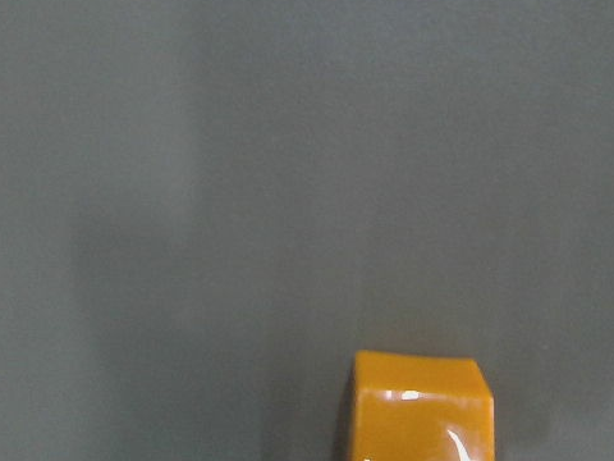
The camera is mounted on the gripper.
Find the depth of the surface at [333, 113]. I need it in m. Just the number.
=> 0.141
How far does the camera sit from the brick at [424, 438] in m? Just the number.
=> 0.132
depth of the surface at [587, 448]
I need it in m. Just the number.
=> 0.157
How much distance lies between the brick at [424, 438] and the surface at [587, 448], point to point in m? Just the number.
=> 0.057
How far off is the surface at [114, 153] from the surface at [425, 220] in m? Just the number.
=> 0.078
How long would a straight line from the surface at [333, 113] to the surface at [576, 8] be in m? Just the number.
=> 0.061
